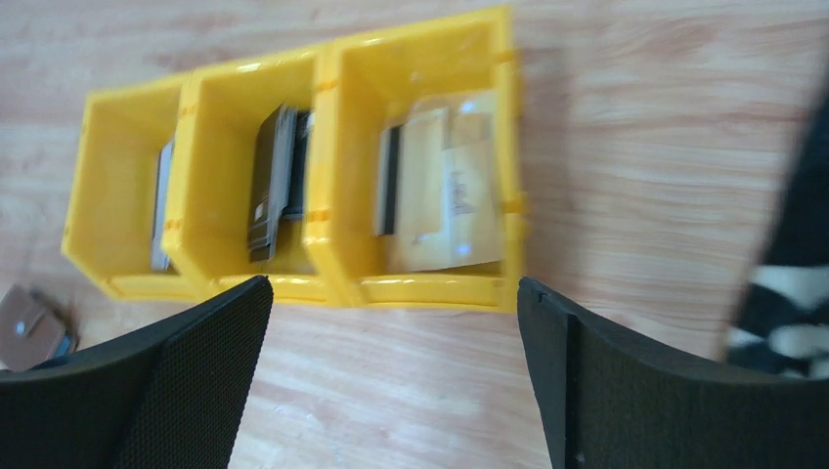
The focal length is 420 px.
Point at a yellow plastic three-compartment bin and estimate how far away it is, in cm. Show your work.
Position in the image: (358, 77)
Edges: (293, 50), (293, 302)
Apparent size = 302 - 50 = 252 px
Real size ≈ 17.9 cm
Distance = focal length * real size / apparent size = 420 * 17.9 / 252 = 29.8 cm
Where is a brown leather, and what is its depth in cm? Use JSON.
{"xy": [32, 329], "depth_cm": 41.9}
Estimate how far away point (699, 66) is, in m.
0.27
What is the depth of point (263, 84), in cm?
32.0
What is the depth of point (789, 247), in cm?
23.5
